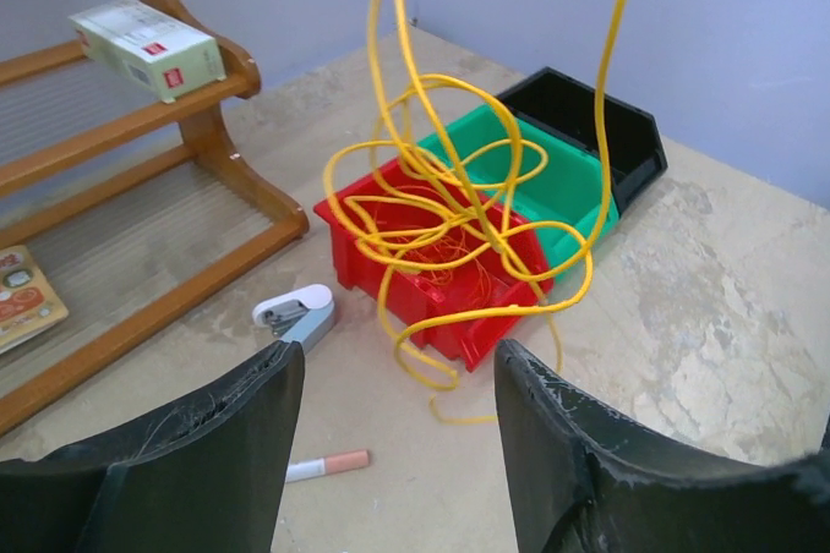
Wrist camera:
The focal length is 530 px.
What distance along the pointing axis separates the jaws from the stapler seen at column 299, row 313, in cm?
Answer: 18.1 cm
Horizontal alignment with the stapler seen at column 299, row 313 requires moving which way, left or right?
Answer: left
